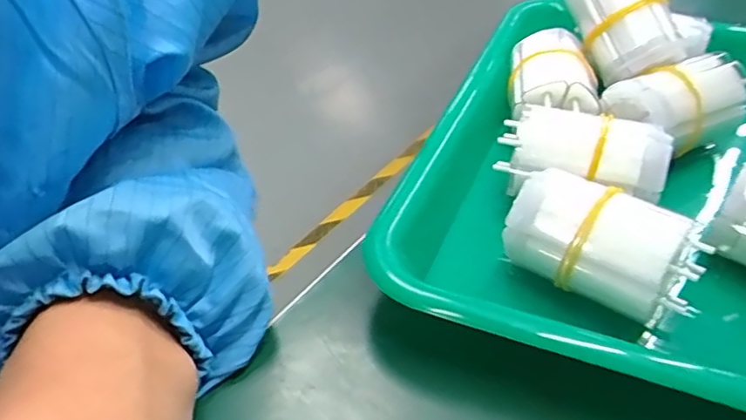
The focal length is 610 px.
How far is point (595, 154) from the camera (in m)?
0.24
